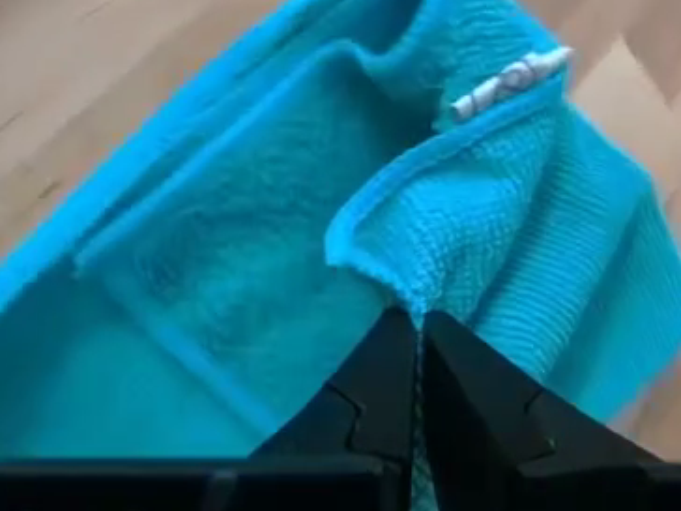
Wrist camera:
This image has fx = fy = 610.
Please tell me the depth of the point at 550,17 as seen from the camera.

18.3 cm

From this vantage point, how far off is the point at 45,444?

12.8 cm

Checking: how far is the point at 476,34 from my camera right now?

12.8 cm

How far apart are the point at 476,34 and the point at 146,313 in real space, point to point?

9.3 cm

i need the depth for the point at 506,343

13.2 cm

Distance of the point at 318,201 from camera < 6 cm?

no

